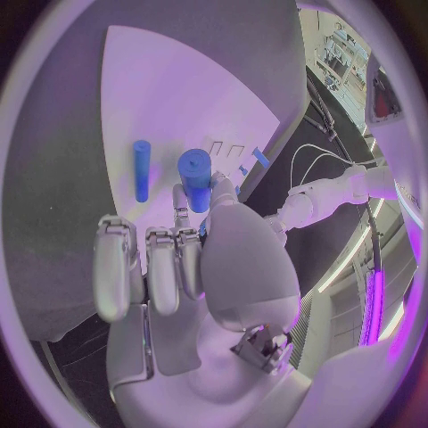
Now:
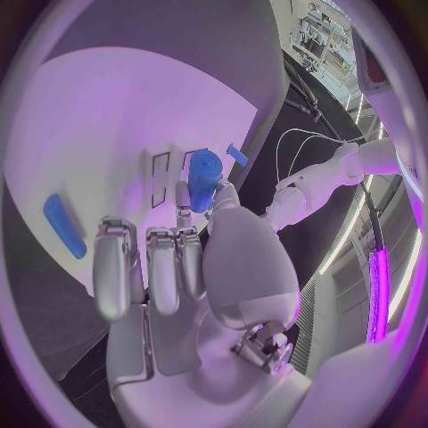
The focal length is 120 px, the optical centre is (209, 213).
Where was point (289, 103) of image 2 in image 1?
[307, 120]
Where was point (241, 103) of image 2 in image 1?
[269, 116]
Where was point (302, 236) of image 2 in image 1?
[306, 248]
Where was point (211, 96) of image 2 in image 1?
[252, 108]
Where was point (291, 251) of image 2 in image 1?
[293, 261]
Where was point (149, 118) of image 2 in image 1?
[215, 114]
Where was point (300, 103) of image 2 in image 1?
[317, 121]
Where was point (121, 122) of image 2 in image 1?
[201, 111]
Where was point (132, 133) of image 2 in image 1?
[204, 120]
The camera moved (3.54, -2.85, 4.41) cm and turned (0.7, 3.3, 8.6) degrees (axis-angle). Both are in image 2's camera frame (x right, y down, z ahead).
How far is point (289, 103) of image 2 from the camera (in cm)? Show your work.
In image 1: (307, 120)
Lens distortion: too large to triangulate
Estimated depth ≈ 45.0 cm
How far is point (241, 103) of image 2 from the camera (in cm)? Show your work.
In image 1: (269, 116)
Lens distortion: too large to triangulate
Estimated depth ≈ 17.3 cm
